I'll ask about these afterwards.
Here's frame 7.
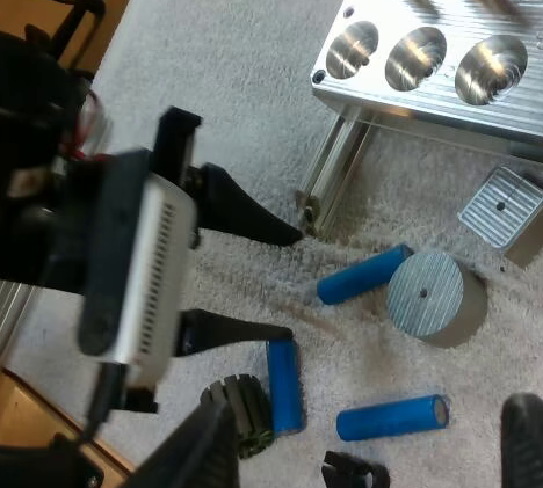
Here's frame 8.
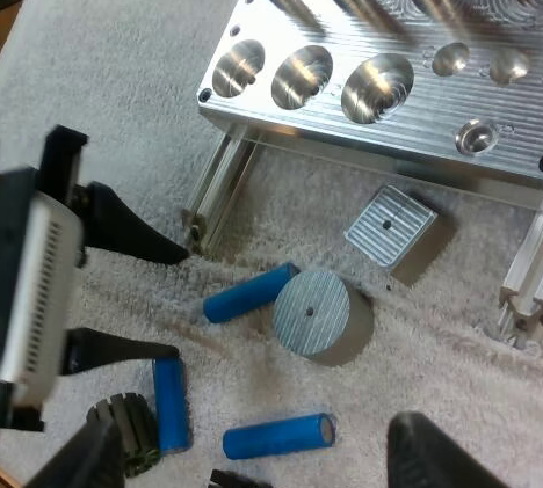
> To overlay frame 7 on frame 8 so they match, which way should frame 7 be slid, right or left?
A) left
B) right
A
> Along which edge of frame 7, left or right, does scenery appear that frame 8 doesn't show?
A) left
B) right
A
